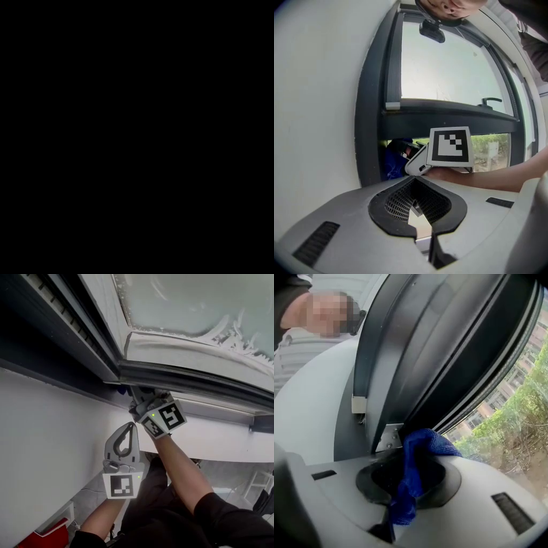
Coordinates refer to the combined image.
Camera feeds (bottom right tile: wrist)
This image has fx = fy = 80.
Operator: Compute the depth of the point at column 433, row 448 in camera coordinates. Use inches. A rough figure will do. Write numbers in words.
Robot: four inches
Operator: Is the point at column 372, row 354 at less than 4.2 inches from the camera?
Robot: yes
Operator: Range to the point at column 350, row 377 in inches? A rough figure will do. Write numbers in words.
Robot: seven inches
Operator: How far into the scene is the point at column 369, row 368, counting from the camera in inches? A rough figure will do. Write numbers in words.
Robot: three inches
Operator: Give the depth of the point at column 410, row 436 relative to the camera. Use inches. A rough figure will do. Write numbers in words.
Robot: four inches
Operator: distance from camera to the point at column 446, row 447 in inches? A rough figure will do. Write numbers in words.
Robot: three inches
